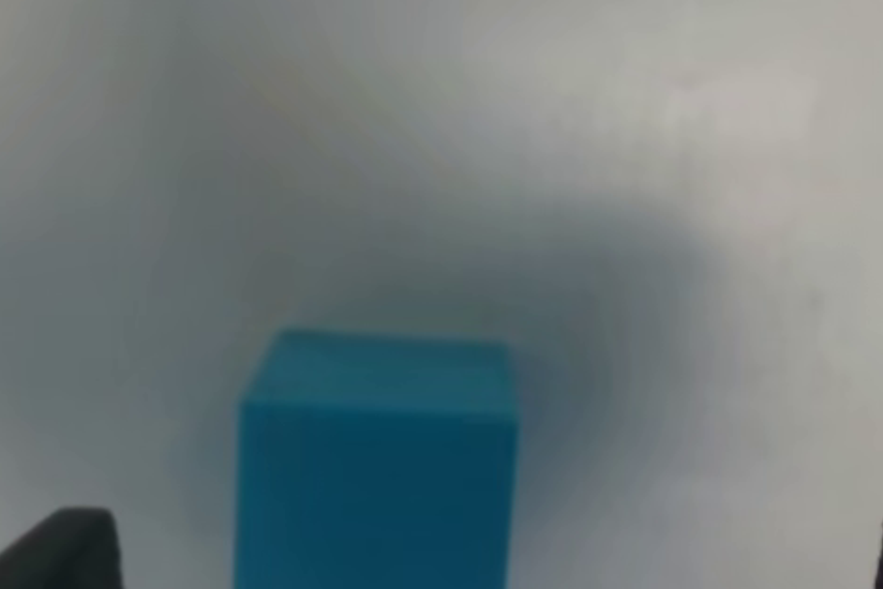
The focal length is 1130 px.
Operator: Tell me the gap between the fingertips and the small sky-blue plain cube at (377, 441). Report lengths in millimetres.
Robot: 44
